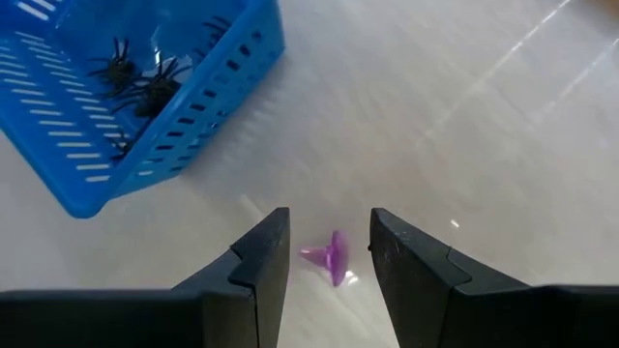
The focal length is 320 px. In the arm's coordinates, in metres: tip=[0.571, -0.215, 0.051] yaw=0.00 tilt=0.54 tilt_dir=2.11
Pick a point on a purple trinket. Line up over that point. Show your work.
Purple trinket: at (330, 257)
Spot straight below the gripper: (355, 221)
Offset right in the picture ≈ -0.012 m
Offset up in the picture ≈ -0.017 m
Picture right, in the arm's axes = (cos(yaw), sin(yaw)) = (cos(0.00), sin(0.00)) = (1.000, 0.000)
Picture up, in the arm's axes = (-sin(yaw), cos(yaw)) = (0.000, 1.000)
Move = offset right × picture right + offset up × picture up = -0.012 × (1.000, 0.000) + (-0.017) × (0.000, 1.000) = (-0.012, -0.017) m
Target = tip + move = (0.571, -0.215) + (-0.012, -0.017) = (0.559, -0.232) m
Distance to move = √((-0.012)² + (-0.017)²) = 0.021 m
Lined up before the move (within 0.02 m)? 0.021 ≥ 0.02, so no
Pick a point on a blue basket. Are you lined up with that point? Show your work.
Blue basket: at (208, 92)
Spot straight below the gripper: (355, 221)
Offset right in the picture ≈ -0.047 m
Offset up in the picture ≈ 0.049 m
Picture right, in the arm's axes = (cos(yaw), sin(yaw)) = (cos(0.00), sin(0.00)) = (1.000, 0.000)
Picture up, in the arm's axes = (-sin(yaw), cos(yaw)) = (0.000, 1.000)
Move = offset right × picture right + offset up × picture up = -0.047 × (1.000, 0.000) + 0.049 × (0.000, 1.000) = (-0.047, 0.049) m
Target = tip + move = (0.571, -0.215) + (-0.047, 0.049) = (0.524, -0.166) m
Distance to move = √((-0.047)² + 0.049²) = 0.068 m
Lined up (within 0.02 m)? 0.068 ≥ 0.02, so no
